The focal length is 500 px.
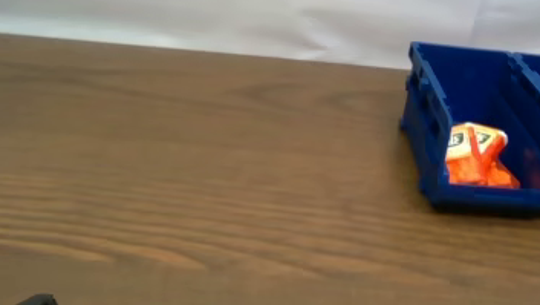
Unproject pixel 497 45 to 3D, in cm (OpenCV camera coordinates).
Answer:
(27.3, -12.8, 57.9)

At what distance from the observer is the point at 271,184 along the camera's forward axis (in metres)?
0.401

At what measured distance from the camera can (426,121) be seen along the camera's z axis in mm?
403

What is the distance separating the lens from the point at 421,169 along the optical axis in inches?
16.16

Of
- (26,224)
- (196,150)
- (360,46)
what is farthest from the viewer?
(360,46)

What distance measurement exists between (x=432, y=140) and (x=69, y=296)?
278 millimetres

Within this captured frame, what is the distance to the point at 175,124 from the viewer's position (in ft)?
1.536

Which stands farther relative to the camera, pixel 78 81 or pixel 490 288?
pixel 78 81

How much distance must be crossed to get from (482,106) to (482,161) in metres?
0.124

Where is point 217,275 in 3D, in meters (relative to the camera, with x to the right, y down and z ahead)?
(-0.033, 0.078, 0.318)

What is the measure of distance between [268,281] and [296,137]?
6.96 inches

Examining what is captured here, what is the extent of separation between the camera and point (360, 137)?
1.542 ft

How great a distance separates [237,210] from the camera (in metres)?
0.371

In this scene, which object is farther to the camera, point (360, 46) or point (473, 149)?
point (360, 46)

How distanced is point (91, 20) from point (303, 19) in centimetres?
25.7

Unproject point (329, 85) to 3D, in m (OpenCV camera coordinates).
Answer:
(0.068, -0.076, 0.560)

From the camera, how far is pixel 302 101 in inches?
20.60

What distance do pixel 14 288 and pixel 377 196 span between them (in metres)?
0.260

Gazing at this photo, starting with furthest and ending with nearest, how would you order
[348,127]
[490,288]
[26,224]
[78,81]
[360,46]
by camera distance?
[360,46] → [78,81] → [348,127] → [26,224] → [490,288]

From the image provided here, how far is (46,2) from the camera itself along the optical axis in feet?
1.966

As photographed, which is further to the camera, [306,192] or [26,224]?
[306,192]

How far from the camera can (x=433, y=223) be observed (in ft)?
1.220

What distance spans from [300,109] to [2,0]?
390 mm
